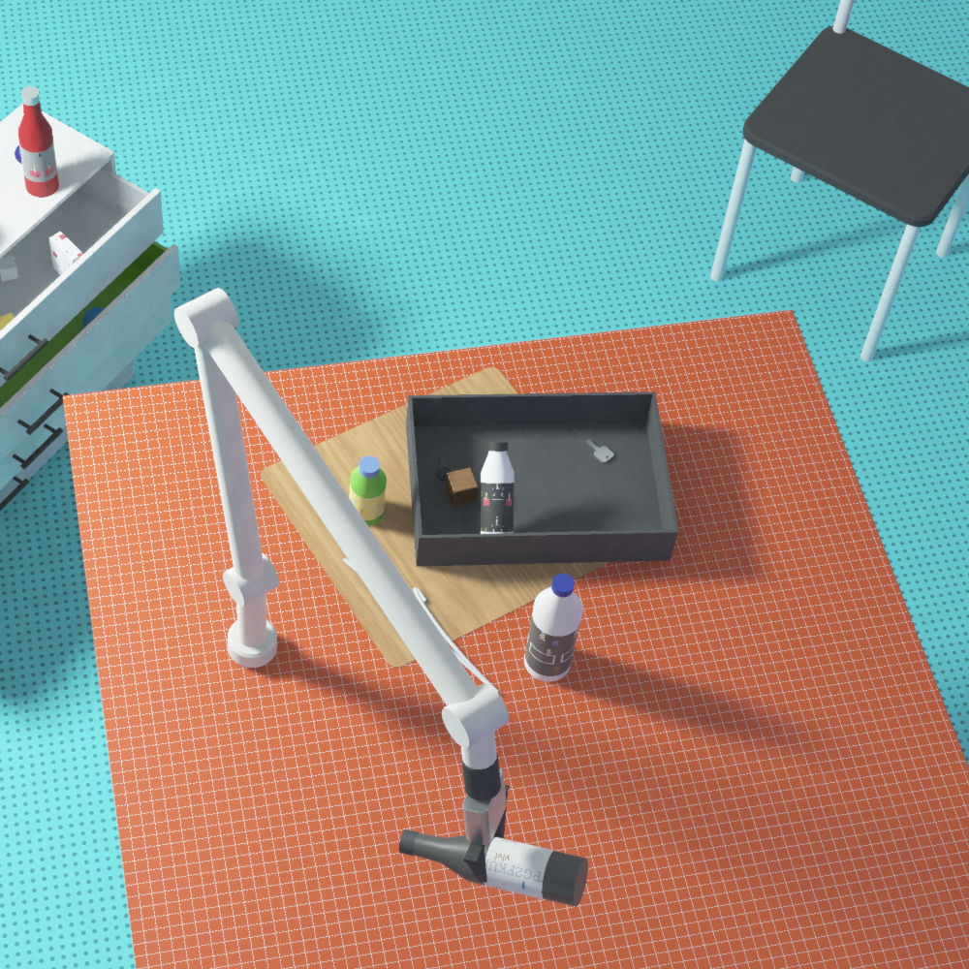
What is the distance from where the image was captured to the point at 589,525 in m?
3.15

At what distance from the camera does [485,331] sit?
178.67 inches

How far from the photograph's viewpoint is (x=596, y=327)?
4571 mm

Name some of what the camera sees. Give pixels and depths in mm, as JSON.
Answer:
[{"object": "bottle", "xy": [368, 489], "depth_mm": 3049}]

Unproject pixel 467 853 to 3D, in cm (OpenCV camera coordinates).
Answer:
(-2.0, 43.8, 249.1)

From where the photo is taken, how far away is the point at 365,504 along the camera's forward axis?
307.3 cm

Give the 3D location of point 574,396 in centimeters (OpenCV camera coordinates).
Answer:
(13.7, -13.4, 320.0)

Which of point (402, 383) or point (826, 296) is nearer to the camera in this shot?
point (402, 383)

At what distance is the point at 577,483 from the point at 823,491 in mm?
381

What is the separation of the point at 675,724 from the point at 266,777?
0.58 meters

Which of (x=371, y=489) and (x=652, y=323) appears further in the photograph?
(x=652, y=323)

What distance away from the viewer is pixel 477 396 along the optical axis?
125.26 inches

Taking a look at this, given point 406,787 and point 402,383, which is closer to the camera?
point 406,787

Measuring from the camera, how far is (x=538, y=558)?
10.149ft

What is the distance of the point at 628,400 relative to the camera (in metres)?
3.22

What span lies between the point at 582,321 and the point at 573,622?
178.9cm

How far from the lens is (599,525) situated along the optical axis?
3149mm

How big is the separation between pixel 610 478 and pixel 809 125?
4.680ft
